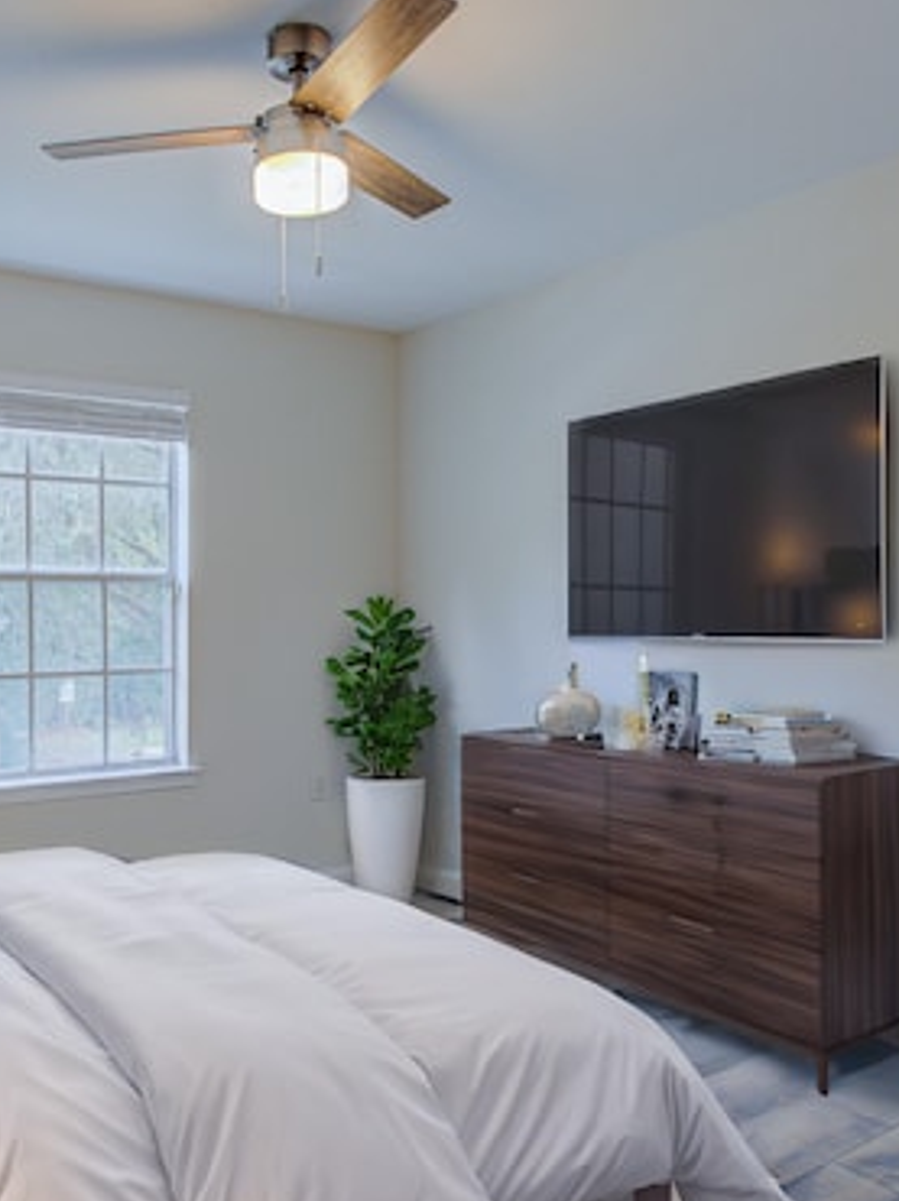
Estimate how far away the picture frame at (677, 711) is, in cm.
349.6
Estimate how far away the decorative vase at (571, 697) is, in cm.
368.8
